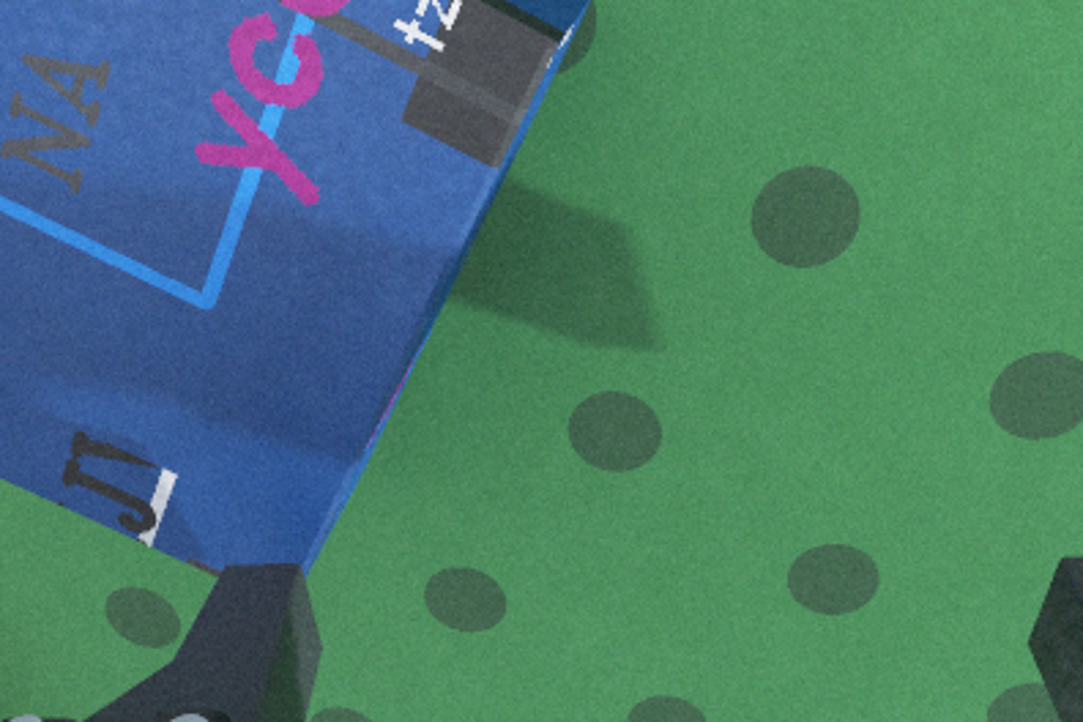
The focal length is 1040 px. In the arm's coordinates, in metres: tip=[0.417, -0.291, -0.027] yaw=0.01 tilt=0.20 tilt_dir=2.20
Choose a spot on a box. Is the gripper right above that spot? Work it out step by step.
Box: at (179, 168)
Spot straight below the gripper: (684, 438)
Gap right in the image ≈ -0.052 m
Gap up in the image ≈ 0.049 m
Image right, in the arm's axes = (cos(yaw), sin(yaw)) = (cos(0.01), sin(0.01)) = (1.000, 0.010)
Image up, in the arm's axes = (-sin(yaw), cos(yaw)) = (-0.010, 1.000)
Move = gap right × image right + gap up × image up = -0.052 × (1.000, 0.010) + 0.049 × (-0.010, 1.000) = (-0.052, 0.048) m
Target = tip + move = (0.417, -0.291) + (-0.052, 0.048) = (0.365, -0.243) m
Distance to move = √((-0.052)² + 0.048²) = 0.071 m
Lined up (within 0.02 m)? 0.071 ≥ 0.02, so no
